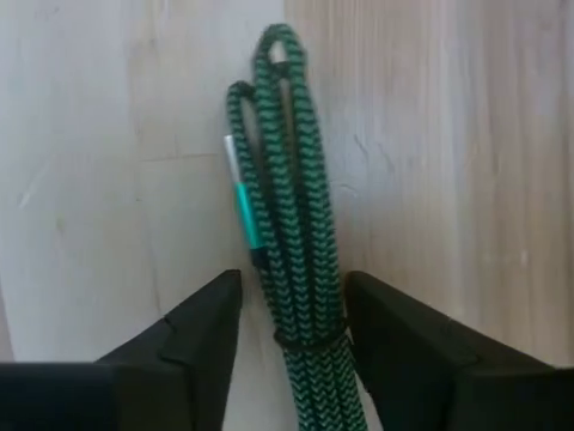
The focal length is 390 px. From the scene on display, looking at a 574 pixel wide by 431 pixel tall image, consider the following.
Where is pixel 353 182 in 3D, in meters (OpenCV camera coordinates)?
(0.018, -0.009, 0.107)

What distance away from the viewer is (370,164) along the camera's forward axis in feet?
0.350

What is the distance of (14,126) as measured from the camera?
9.6cm

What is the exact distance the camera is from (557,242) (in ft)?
0.374

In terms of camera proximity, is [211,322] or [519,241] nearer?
[211,322]

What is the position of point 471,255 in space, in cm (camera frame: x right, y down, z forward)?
(5.1, 1.1, 11.2)

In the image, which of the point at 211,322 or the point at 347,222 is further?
the point at 347,222

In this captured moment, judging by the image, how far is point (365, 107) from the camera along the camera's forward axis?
10.5cm

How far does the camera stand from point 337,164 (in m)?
0.106

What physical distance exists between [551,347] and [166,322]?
110mm

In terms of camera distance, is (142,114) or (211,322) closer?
(211,322)

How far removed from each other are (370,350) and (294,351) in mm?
21

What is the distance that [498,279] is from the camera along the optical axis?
0.114m

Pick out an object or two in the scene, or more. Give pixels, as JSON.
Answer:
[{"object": "green braided cord", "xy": [291, 250]}]

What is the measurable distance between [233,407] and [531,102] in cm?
11.8

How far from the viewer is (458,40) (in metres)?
0.105

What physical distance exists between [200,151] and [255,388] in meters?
0.068

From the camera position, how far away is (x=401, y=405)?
3.04 inches
